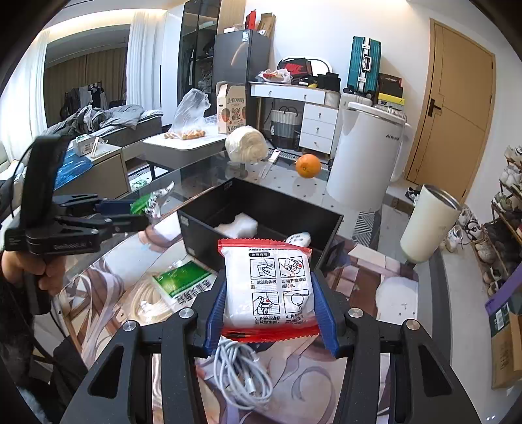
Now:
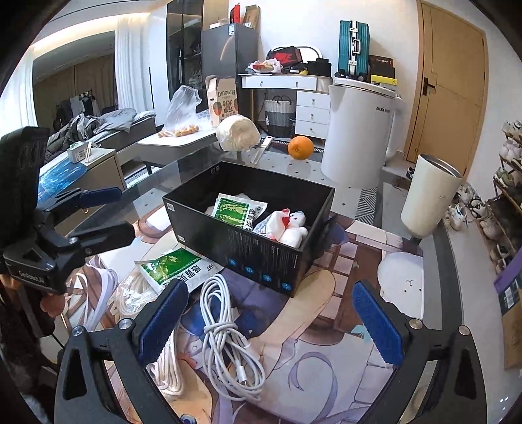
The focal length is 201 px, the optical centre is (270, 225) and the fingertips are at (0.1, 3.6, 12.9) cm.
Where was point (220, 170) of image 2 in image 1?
[232, 186]
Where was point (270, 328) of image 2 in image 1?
[276, 344]
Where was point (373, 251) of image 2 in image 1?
[372, 275]
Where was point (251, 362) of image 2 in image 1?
[258, 375]
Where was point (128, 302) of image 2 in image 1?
[139, 312]
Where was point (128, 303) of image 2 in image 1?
[140, 313]
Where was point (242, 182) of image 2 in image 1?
[253, 199]
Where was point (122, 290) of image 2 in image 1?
[132, 298]
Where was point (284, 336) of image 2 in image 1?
[289, 352]
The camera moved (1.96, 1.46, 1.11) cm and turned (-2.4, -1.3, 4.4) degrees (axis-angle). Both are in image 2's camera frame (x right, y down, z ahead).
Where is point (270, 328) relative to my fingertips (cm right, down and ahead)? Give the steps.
In image 1: (276, 344)
Lens distortion: too large to triangulate
Depth by eye ~ 17.6 cm
Right of the camera ~ 0.0 cm
Down from the camera ~ 9.9 cm
From the fingertips = (right, down, depth) - fingertips = (0.0, 9.9, 17.6) - (0.1, 3.6, 12.9) = (-0.1, 6.3, 4.7) cm
Between the fingers? no
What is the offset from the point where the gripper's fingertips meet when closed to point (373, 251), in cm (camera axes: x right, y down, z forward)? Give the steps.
In image 1: (372, 275)
Lens distortion: too large to triangulate
Depth by eye ~ 25.5 cm
Right of the camera ~ 14.5 cm
Down from the camera ~ 3.6 cm
From the fingertips = (right, down, depth) - fingertips = (14.5, 3.6, 25.5) - (0.1, 3.6, 12.9) = (14.4, 0.0, 12.6) cm
Between the fingers? no
